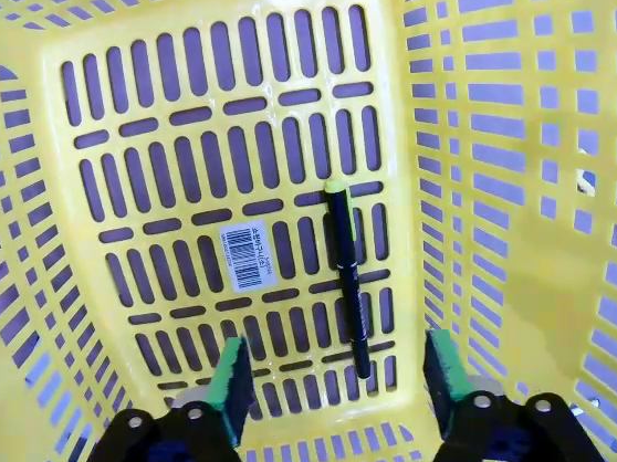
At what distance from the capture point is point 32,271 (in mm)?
158

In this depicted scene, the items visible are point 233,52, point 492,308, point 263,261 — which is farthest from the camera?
point 263,261

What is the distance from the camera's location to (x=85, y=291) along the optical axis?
0.200 meters

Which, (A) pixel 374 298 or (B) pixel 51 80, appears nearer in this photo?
(B) pixel 51 80

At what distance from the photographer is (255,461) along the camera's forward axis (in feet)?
0.800

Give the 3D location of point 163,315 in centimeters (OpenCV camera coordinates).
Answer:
(-8.5, 4.9, 22.1)

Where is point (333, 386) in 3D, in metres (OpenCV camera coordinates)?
(0.016, 0.106, 0.258)

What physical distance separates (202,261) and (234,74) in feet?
0.329

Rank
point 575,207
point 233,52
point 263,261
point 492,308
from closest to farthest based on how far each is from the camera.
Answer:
point 575,207 → point 492,308 → point 233,52 → point 263,261

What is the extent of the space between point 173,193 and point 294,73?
87 millimetres

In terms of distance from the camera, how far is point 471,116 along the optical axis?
0.480 ft

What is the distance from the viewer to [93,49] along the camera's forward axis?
0.545 feet

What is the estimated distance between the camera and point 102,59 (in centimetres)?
16.9

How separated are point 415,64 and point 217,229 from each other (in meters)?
0.131

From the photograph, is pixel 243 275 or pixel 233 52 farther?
pixel 243 275

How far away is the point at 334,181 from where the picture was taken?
20.9cm

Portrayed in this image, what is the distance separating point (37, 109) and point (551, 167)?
0.743 feet

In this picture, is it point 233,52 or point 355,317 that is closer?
point 233,52

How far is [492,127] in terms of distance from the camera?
0.443ft

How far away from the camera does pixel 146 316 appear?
221mm

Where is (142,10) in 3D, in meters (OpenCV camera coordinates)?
(-0.081, -0.105, 0.160)

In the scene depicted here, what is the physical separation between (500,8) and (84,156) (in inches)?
7.86

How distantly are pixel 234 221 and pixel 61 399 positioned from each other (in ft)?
0.427
